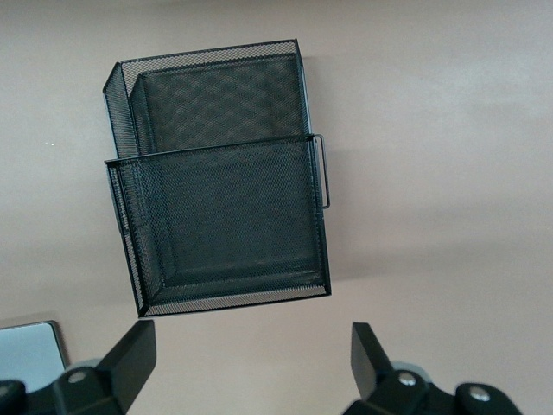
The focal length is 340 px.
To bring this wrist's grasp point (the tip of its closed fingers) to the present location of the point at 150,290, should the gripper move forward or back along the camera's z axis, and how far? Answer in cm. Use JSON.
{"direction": "forward", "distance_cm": 28.7}

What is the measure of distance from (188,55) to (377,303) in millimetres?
498

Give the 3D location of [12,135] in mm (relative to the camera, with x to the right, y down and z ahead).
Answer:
(-426, -118, 530)

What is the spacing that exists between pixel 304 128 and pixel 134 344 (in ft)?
1.47

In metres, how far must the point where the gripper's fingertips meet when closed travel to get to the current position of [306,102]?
0.35

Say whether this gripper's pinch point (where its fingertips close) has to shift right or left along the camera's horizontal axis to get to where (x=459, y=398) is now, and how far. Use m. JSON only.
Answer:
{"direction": "right", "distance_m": 0.063}

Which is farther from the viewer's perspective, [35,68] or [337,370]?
[337,370]

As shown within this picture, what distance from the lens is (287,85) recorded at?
0.52 meters

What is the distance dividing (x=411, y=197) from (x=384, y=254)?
0.11 meters

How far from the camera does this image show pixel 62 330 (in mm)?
585

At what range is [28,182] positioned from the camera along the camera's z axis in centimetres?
54.2

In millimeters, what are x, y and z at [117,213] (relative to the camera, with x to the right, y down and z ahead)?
(-196, 6, 406)

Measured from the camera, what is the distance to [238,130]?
0.53m

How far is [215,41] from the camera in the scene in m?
0.51

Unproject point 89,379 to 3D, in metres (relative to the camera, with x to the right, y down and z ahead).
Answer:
(-0.059, 0.053, 0.102)

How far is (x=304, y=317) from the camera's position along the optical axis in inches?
22.96

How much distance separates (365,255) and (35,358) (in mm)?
610

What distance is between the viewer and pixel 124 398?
120 mm

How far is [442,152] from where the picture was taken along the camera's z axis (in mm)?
539

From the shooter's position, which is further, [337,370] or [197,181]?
[337,370]

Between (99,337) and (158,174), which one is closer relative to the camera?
(158,174)

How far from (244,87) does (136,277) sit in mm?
318

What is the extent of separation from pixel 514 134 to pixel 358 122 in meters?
0.26

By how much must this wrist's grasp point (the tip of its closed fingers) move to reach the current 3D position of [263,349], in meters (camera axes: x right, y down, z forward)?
(-0.015, 0.190, 0.429)

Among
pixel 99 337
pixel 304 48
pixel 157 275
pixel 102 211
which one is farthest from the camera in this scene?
pixel 99 337

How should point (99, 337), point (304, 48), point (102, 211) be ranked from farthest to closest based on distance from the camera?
point (99, 337)
point (102, 211)
point (304, 48)

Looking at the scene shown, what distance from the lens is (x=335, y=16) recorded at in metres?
0.51
